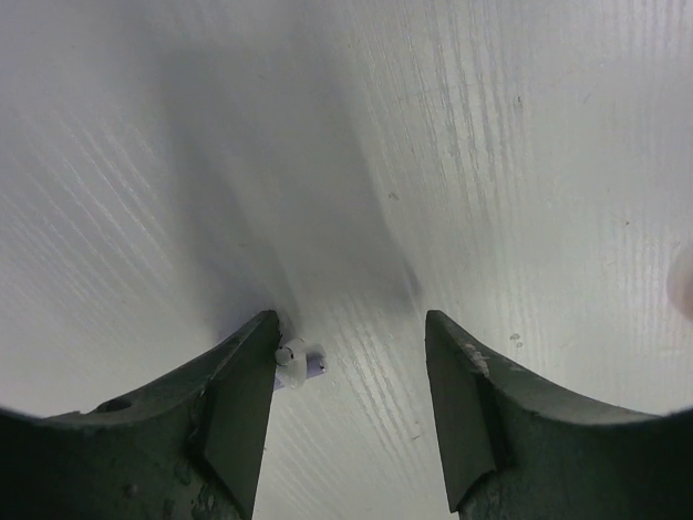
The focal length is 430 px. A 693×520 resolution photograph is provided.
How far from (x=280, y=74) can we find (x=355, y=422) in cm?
14.1

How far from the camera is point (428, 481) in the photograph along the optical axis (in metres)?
0.22

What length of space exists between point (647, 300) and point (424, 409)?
9.9 cm

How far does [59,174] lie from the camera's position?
11.6 centimetres

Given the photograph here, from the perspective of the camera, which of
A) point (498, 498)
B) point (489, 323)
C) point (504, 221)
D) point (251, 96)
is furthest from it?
point (489, 323)

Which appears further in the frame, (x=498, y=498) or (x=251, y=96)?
(x=251, y=96)

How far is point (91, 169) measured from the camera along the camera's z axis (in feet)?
0.38

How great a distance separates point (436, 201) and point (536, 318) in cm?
6.8

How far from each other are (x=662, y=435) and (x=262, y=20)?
4.22 inches

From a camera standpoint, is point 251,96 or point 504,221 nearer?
point 251,96

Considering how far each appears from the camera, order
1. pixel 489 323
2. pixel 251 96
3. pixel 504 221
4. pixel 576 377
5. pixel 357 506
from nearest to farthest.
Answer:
pixel 251 96 → pixel 504 221 → pixel 489 323 → pixel 576 377 → pixel 357 506

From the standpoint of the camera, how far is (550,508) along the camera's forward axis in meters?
0.06

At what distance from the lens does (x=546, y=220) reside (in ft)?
0.46

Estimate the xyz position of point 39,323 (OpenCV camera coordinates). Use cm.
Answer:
(-10.0, 2.1, 14.1)

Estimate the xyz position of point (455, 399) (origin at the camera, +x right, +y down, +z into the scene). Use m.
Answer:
(0.026, 0.033, 0.101)

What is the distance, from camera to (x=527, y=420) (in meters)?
0.06

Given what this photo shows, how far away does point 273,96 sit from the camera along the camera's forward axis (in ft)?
0.36

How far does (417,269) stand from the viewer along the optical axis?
0.474 ft

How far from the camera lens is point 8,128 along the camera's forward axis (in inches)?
4.27

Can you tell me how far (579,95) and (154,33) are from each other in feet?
0.36

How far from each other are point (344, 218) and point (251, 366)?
2.00 inches

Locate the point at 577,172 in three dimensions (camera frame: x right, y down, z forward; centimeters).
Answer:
(7.1, -2.7, 13.0)

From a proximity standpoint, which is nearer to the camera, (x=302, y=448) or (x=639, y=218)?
(x=639, y=218)
